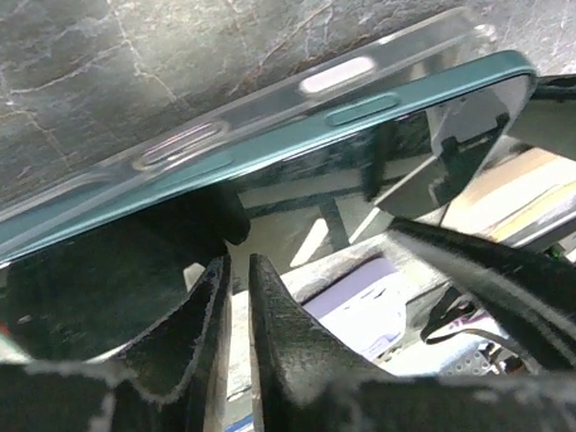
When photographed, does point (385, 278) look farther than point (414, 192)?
Yes

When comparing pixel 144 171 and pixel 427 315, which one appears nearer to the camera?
pixel 144 171

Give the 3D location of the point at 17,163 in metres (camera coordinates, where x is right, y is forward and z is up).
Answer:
(-0.054, 0.103, 0.010)

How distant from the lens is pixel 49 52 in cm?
8.9

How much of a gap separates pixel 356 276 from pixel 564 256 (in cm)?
34.4

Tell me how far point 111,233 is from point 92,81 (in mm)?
35

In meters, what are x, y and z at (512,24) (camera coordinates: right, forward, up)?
(0.068, 0.170, 0.059)

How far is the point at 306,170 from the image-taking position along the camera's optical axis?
13.6 centimetres

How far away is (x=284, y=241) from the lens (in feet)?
0.55

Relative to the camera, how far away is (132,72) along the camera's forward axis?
10.2 centimetres

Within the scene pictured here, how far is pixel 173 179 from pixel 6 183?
1.33 inches

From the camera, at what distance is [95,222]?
112mm

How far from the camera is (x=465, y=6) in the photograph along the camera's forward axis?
14.8cm

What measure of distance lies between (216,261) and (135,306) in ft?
0.11

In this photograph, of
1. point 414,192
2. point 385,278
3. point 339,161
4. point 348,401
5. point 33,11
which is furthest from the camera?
point 385,278

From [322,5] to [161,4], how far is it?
39 millimetres

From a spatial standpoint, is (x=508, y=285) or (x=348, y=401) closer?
(x=348, y=401)

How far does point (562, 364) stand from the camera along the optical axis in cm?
13.6

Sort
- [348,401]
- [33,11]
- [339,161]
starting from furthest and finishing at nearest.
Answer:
[339,161], [33,11], [348,401]

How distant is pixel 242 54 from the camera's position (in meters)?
0.12

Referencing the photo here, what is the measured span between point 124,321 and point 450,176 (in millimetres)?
111

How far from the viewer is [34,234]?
0.11 meters

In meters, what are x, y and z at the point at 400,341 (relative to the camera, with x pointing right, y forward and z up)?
(0.087, 0.440, -0.099)
